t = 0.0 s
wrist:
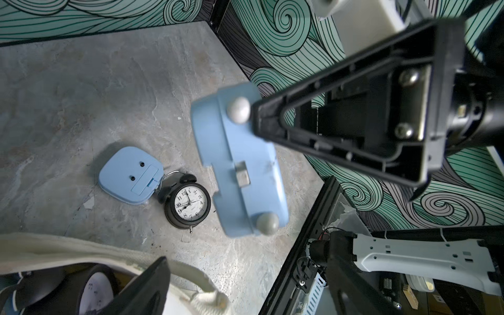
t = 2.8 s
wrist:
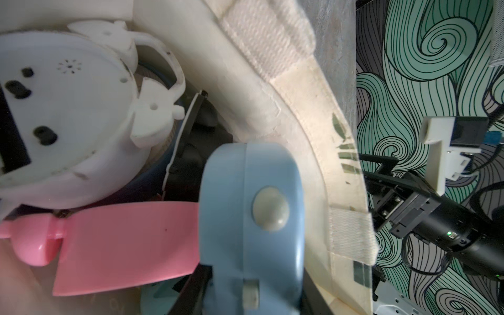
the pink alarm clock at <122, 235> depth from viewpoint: 10 cm
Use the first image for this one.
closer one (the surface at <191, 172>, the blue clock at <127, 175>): the blue clock at <127, 175>
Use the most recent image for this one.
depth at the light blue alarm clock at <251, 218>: 7 cm
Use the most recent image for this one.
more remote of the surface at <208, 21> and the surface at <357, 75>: the surface at <357, 75>
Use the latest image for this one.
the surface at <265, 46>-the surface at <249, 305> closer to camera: the surface at <249, 305>
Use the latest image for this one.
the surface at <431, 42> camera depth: 50 cm
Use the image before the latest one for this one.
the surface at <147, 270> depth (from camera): 8 cm
